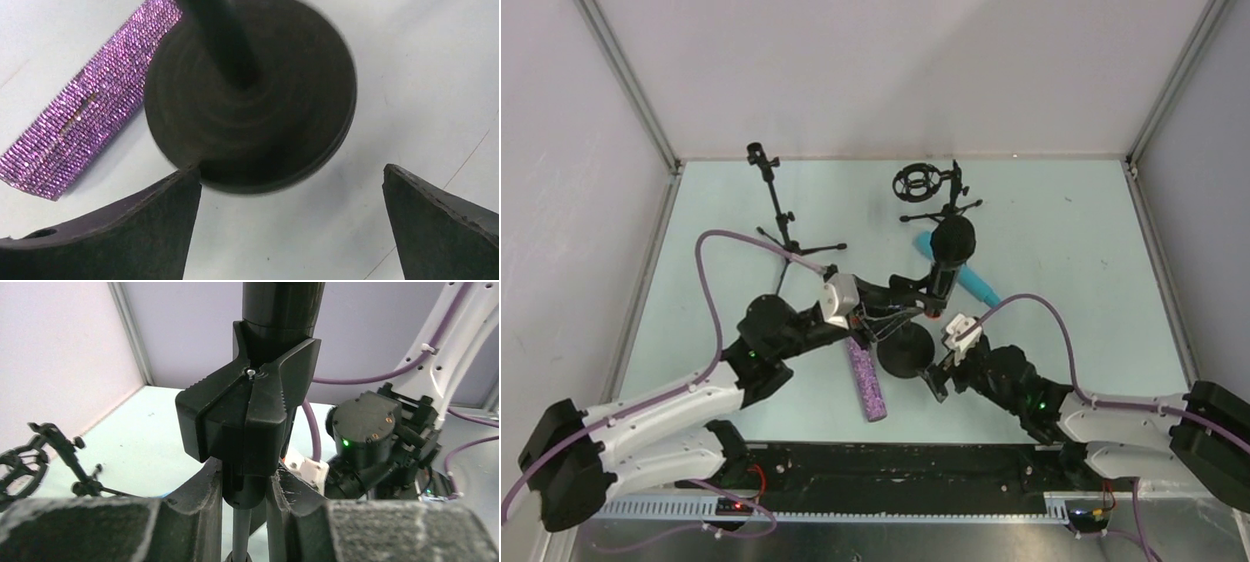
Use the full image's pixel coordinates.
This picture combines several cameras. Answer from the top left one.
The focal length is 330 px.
the purple glitter microphone at (109, 118) sideways distance from gripper: 0.107 meters left
the round-base stand at (252, 94) lateral position vs fingertips: 0.017 meters left
